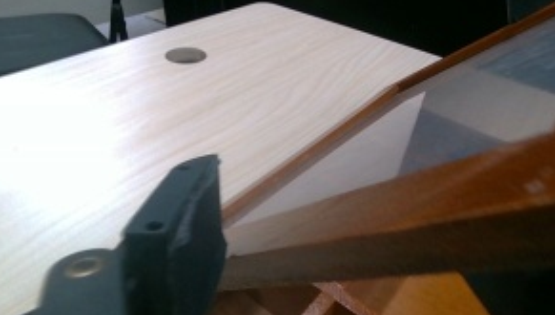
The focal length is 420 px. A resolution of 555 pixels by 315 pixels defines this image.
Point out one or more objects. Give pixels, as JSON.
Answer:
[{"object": "lid", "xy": [500, 188]}]

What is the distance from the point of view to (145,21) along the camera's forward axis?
200.4 cm

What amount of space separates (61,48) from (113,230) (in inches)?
35.82

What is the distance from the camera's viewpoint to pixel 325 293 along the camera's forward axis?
190mm

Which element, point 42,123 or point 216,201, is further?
point 42,123

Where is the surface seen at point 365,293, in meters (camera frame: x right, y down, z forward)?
(0.053, 0.082, 0.249)

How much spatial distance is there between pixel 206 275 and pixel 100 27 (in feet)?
6.255

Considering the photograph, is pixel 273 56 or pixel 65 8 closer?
pixel 273 56

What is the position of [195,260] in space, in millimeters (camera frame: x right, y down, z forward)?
(-16, 20, 83)

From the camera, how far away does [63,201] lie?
300mm

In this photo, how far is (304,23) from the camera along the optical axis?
636 mm

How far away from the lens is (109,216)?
291 millimetres

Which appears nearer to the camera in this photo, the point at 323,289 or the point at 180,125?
the point at 323,289

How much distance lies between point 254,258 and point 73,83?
41.3 cm

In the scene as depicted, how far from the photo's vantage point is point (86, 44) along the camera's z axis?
1056 millimetres

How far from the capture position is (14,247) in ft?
0.870

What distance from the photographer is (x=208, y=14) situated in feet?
5.260
